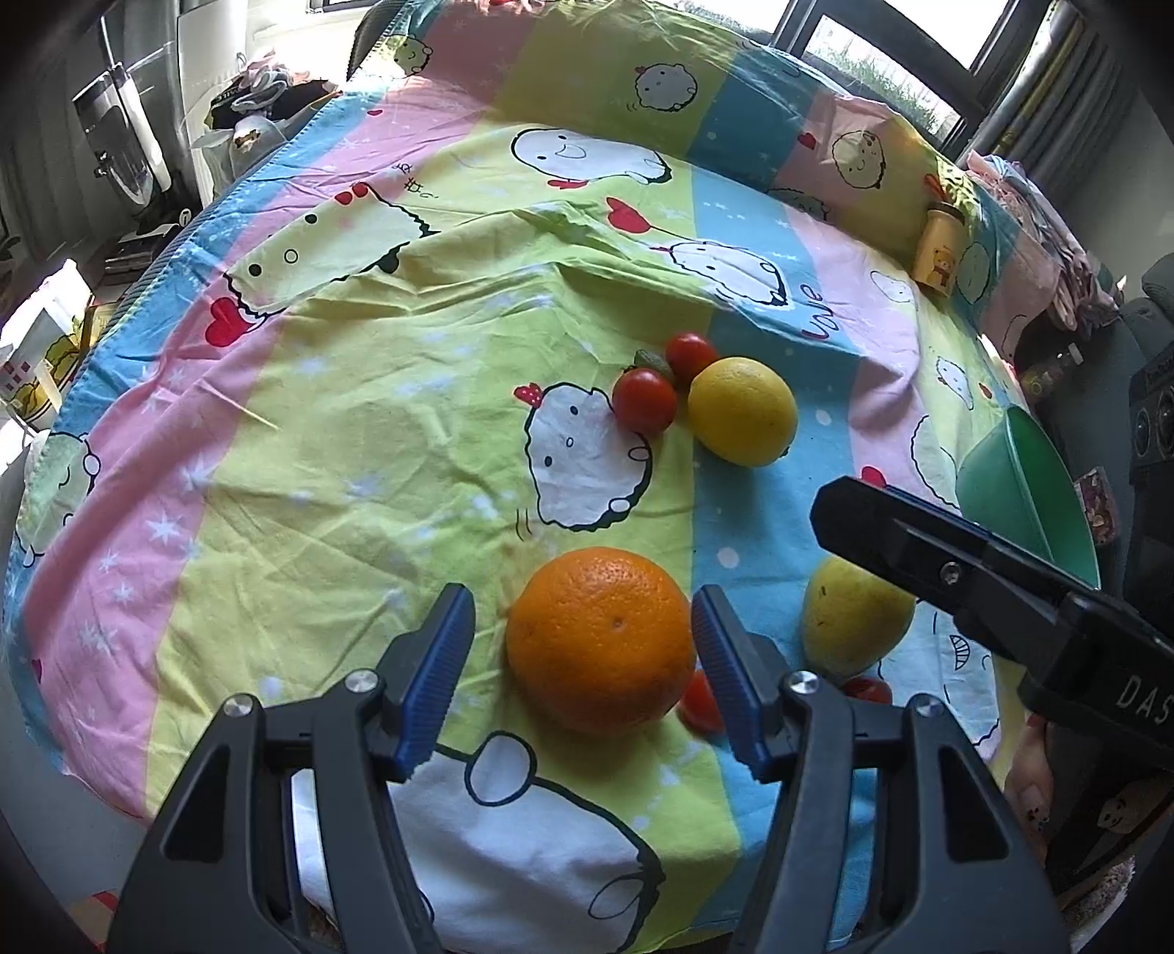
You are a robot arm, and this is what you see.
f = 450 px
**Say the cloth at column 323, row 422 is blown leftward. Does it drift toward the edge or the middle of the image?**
the edge

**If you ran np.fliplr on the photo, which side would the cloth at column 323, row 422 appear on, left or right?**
right

